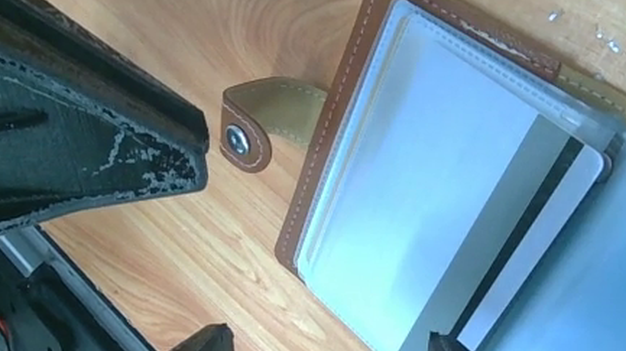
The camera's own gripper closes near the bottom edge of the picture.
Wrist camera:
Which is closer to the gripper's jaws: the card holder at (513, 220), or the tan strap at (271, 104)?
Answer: Between the tan strap at (271, 104) and the card holder at (513, 220), the end-of-arm tool is nearest to the card holder.
